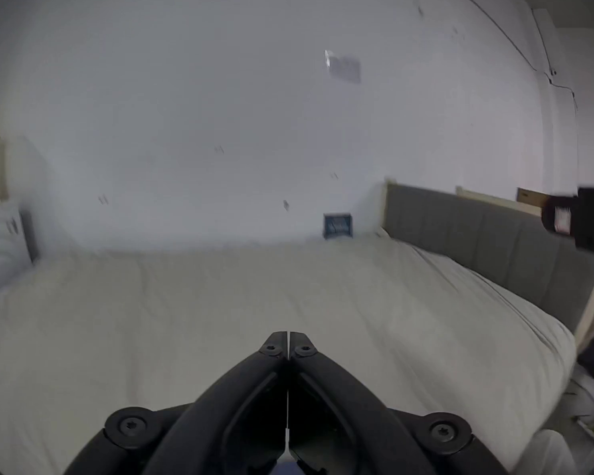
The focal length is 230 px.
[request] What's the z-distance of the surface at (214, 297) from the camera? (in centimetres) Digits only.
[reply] 62.5
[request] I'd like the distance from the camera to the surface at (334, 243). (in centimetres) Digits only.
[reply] 114.2
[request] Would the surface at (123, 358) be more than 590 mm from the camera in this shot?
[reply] Nope.
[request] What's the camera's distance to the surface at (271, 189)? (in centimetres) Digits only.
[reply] 113.9
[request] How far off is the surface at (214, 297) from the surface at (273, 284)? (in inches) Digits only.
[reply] 7.7
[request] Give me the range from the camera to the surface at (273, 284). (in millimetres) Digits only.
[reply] 724
